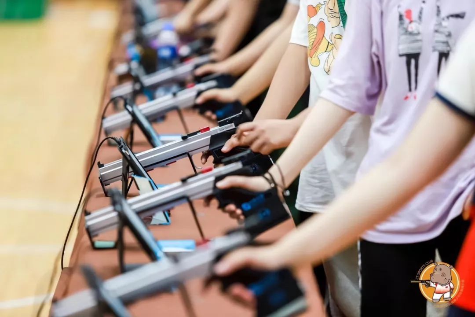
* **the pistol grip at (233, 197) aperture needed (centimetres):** 4
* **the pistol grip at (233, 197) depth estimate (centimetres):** 212
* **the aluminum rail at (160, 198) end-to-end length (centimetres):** 37
